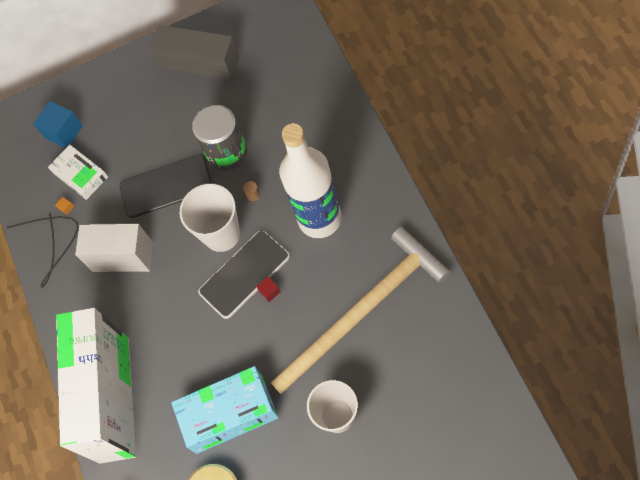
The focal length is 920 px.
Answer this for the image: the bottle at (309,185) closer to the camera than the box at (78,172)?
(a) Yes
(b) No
(a) Yes
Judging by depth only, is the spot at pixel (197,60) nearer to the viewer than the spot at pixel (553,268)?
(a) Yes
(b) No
(a) Yes
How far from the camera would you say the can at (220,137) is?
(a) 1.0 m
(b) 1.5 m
(b) 1.5 m
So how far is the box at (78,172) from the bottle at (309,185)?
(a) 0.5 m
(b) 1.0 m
(a) 0.5 m
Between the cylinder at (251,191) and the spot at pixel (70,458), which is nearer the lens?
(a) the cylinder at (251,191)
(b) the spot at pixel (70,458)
(a) the cylinder at (251,191)
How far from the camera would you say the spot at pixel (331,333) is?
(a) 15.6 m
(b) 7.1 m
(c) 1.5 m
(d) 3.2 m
(c) 1.5 m
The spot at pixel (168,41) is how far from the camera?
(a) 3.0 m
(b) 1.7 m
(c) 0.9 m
(b) 1.7 m
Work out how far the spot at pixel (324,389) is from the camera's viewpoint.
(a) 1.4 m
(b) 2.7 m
(a) 1.4 m
